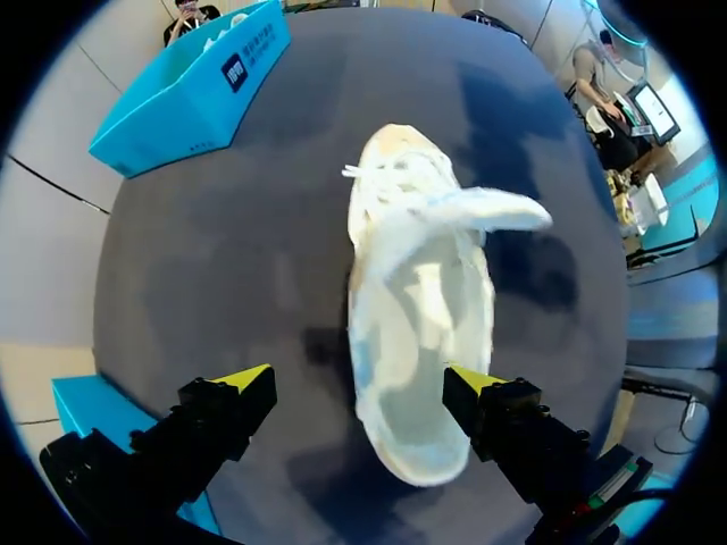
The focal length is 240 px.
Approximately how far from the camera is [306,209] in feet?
0.797

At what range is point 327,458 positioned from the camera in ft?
0.650

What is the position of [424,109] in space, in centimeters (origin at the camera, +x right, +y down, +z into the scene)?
(8.6, -23.1, 26.1)

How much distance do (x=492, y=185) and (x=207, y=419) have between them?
0.312 meters

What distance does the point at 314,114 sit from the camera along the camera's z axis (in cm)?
26.8

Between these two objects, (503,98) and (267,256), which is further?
(503,98)

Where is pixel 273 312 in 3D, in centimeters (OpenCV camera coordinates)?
(-8.8, 3.4, 22.7)

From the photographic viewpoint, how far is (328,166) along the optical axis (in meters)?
0.251

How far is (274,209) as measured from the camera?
0.245m

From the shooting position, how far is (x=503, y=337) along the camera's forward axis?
210 mm

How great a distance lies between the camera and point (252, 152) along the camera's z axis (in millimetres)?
263

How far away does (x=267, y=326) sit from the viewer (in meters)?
0.225

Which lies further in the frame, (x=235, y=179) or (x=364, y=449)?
(x=235, y=179)

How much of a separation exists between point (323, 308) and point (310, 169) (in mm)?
156

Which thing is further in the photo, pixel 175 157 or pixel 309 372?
pixel 175 157

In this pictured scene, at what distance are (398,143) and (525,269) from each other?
187 mm

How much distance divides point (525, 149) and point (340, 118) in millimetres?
263
